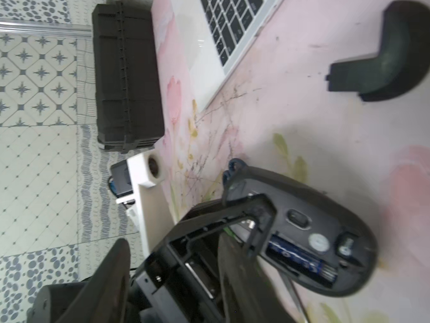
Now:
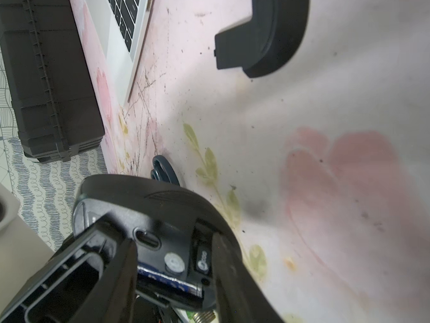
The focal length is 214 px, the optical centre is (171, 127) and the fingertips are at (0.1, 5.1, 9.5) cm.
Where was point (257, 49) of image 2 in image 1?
[379, 80]
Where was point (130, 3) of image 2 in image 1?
[236, 28]
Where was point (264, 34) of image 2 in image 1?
[388, 69]
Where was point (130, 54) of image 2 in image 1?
[224, 68]
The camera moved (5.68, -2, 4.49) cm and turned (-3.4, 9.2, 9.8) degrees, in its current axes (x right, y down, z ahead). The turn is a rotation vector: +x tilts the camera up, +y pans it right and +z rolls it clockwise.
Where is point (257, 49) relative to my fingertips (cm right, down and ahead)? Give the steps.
Match in image 1: (379, 80)
Lens distortion: small
Corrected for the turn = (379, 80) rotated by (3.4, -9.2, -9.8) degrees = (313, 45)
Shift in x = 313 - 257 = 56 px
Pixels from centre = 313 - 171 = 142 px
Depth = (focal length * move right - pixels from centre * move ahead) / shift = (214 * 5.68 - 142 * 4.49) / 56 = (1215.52 - 637.58) / 56 = 577.94 / 56 = 10.3 cm
Right of the camera: about 4.2 cm
Down from the camera: about -3.5 cm
From the fingertips = (right, down, depth) - fingertips = (4.2, -3.5, 10.3) - (0.1, 5.1, 9.5) = (4.1, -8.6, 0.8) cm
Between the fingers? no
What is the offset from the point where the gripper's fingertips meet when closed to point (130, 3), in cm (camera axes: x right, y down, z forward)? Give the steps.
Match in image 1: (236, 28)
Lens distortion: small
Corrected for the turn = (236, 28) rotated by (3.4, -9.2, -9.8) degrees = (183, 8)
Shift in x = 183 - 130 = 53 px
Pixels from centre = 183 - 171 = 12 px
Depth = (focal length * move right - pixels from centre * move ahead) / shift = (214 * 5.68 - 12 * 4.49) / 53 = (1215.52 - 53.88) / 53 = 1161.64 / 53 = 21.9 cm
Right of the camera: about -4.3 cm
Down from the camera: about -11.8 cm
From the fingertips = (right, down, depth) - fingertips = (-4.3, -11.8, 21.9) - (0.1, 5.1, 9.5) = (-4.4, -16.9, 12.4) cm
Between the fingers? no
